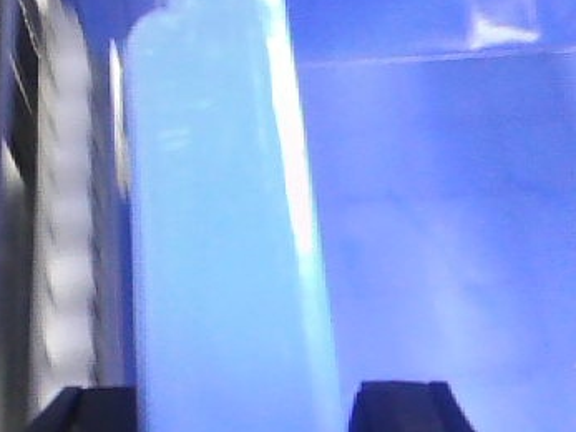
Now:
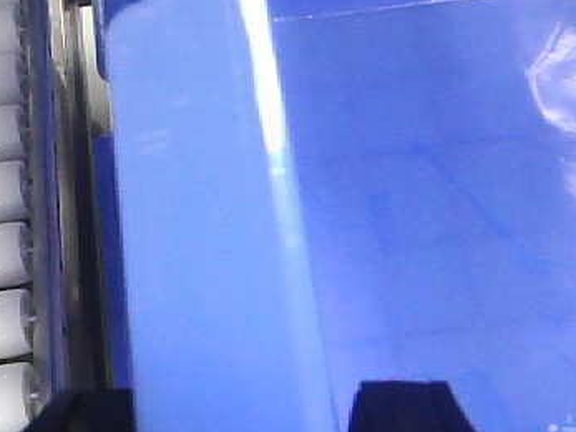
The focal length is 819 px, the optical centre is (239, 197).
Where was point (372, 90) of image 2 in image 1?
[517, 189]
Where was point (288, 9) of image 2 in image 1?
[435, 98]
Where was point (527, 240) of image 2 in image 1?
out of view
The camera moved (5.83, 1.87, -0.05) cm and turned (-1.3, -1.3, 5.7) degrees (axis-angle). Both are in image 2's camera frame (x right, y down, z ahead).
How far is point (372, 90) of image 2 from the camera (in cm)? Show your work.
In image 1: (517, 189)
Lens distortion: small
Without the rotation = (517, 189) rotated by (1.3, 1.3, -5.7) degrees = (535, 142)
Shift in x = 535 − 372 = 163 px
Pixels from centre = 535 − 239 = 296 px
Depth = (focal length × move right − pixels from centre × move ahead) ÷ shift = (819 × 5.83 − 296 × (-0.05)) ÷ 163 = (4774.77 − (-14.8)) ÷ 163 = 4789.57 ÷ 163 = 29.4 cm
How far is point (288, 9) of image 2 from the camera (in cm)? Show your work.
In image 1: (435, 98)
Lens distortion: small
Without the rotation = (435, 98) rotated by (1.3, 1.3, -5.7) degrees = (444, 58)
Shift in x = 444 − 288 = 156 px
Pixels from centre = 444 − 239 = 205 px
Depth = (focal length × move right − pixels from centre × move ahead) ÷ shift = (819 × 5.83 − 205 × (-0.05)) ÷ 156 = (4774.77 − (-10.25)) ÷ 156 = 4785.02 ÷ 156 = 30.7 cm
